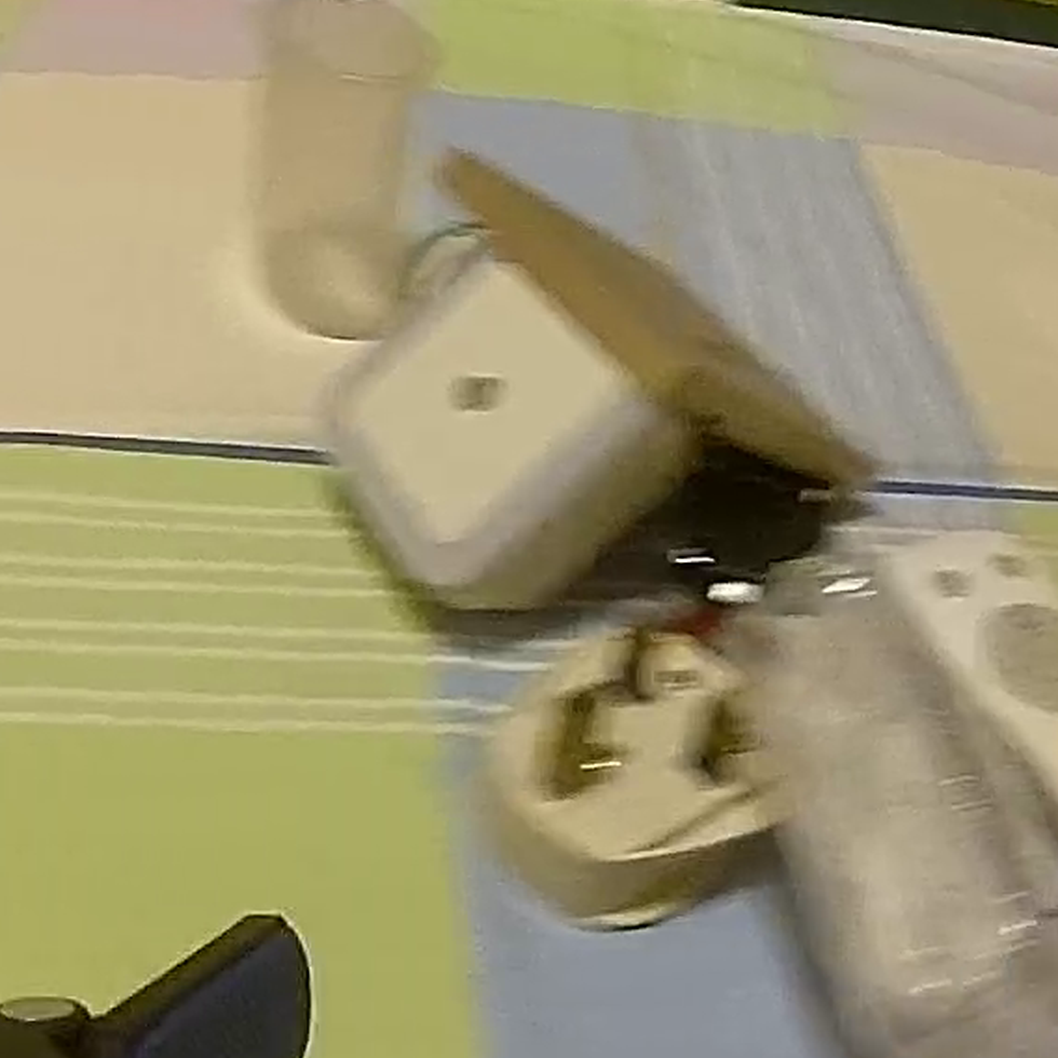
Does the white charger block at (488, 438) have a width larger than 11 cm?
no
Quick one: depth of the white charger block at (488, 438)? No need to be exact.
27 cm
